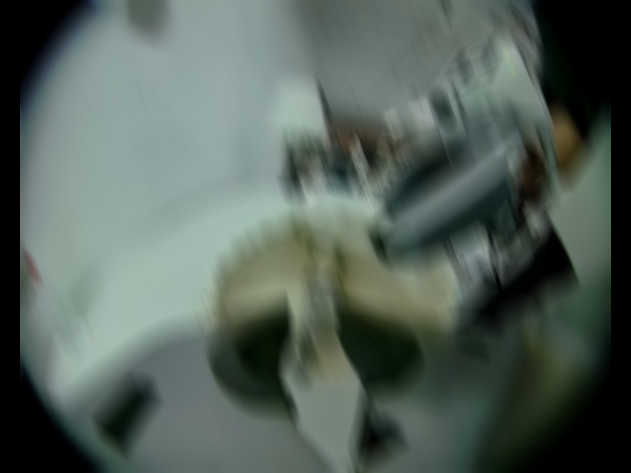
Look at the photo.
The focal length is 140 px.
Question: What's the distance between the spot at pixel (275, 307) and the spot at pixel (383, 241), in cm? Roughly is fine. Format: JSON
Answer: {"value_cm": 8}

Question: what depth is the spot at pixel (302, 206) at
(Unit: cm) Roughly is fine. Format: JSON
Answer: {"value_cm": 7}

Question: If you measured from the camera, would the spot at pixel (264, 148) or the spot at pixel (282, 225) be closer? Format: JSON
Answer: {"value": "spot at pixel (282, 225)"}

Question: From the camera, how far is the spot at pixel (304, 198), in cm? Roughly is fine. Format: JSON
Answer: {"value_cm": 48}

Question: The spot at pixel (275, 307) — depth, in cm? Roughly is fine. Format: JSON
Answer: {"value_cm": 9}

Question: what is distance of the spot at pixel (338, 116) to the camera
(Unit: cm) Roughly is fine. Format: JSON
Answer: {"value_cm": 371}

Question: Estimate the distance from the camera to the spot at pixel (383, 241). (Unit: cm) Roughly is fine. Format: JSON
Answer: {"value_cm": 6}

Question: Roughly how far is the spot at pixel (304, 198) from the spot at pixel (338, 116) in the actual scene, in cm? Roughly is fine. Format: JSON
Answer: {"value_cm": 503}

